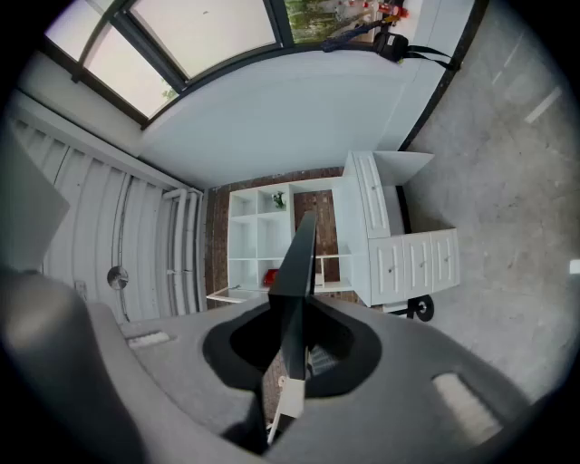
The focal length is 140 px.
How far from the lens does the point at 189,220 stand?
1.563 m

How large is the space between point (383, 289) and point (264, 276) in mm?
1068

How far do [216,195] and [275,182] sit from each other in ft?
3.238

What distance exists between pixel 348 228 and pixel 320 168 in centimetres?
92.6

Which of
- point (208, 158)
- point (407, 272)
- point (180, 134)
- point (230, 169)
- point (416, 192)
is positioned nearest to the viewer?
point (407, 272)

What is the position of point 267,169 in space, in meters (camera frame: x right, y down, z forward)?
(-0.304, -0.765, 1.647)

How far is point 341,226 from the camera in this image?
1411 millimetres

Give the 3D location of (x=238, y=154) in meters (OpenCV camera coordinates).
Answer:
(-0.568, -0.812, 1.312)

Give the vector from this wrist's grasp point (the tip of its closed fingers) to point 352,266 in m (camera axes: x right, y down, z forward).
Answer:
(0.512, 0.251, 0.949)

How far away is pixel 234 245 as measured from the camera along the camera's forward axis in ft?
4.762

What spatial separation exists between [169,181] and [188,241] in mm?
856

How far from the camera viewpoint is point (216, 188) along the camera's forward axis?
6.429 feet

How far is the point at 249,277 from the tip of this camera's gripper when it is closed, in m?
1.595

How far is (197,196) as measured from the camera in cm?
170.5

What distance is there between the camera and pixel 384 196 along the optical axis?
138.7cm

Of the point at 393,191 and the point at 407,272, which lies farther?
the point at 393,191

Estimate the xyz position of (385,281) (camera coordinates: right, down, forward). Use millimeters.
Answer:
(573, 314, 714)

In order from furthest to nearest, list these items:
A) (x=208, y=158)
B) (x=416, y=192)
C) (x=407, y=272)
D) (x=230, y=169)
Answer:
(x=230, y=169) → (x=208, y=158) → (x=416, y=192) → (x=407, y=272)

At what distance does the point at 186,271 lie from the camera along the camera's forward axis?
1448 millimetres

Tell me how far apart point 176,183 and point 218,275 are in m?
1.415

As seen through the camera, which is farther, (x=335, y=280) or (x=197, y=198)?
(x=197, y=198)

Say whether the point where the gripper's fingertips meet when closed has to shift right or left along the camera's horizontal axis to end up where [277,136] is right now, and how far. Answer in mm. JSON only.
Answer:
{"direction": "left", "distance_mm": 121}

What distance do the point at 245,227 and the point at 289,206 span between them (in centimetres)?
67.2

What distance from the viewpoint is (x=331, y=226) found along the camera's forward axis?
4.973 feet

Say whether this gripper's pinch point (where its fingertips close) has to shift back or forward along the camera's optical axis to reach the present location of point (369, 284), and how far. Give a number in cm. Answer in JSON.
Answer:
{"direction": "forward", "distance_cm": 62.6}

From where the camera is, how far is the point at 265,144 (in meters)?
1.209

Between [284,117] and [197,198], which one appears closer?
[284,117]
